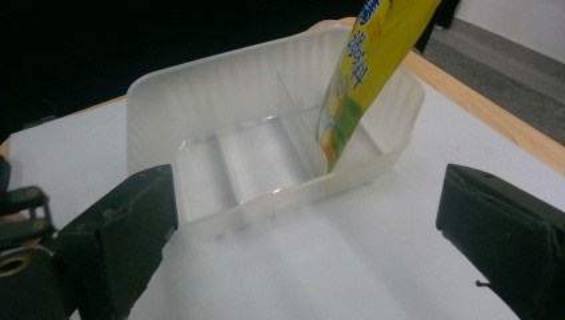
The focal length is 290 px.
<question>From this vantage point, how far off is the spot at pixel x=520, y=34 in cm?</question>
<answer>136.2</answer>
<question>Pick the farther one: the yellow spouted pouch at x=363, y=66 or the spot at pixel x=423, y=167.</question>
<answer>spot at pixel x=423, y=167</answer>
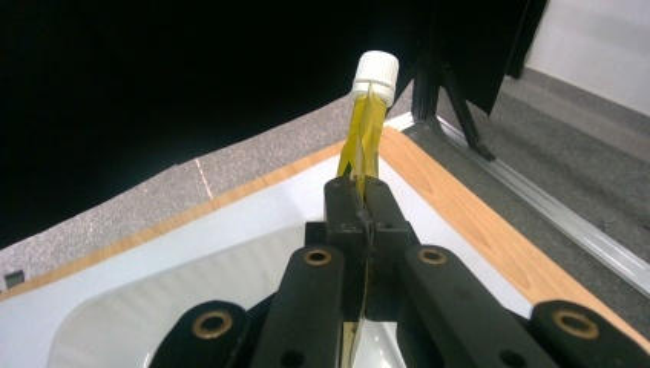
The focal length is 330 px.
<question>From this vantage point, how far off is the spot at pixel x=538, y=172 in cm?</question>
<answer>122.0</answer>
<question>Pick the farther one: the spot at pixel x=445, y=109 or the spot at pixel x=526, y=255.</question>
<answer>spot at pixel x=445, y=109</answer>
